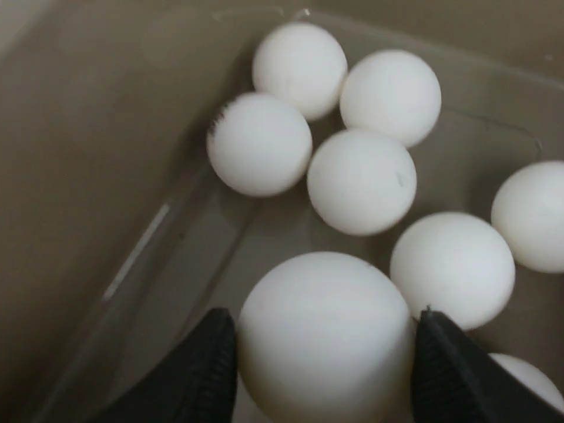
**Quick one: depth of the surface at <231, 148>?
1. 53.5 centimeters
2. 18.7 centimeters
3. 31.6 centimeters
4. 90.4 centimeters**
2

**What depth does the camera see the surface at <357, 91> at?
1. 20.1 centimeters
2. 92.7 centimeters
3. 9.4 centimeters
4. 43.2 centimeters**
1

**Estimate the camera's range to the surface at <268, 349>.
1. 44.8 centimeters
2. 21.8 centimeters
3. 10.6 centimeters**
3

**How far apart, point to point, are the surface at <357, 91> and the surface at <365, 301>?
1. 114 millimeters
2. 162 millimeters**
1

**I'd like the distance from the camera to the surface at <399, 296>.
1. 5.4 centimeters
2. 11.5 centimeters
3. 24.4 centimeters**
2

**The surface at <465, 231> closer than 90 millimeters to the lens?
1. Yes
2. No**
2

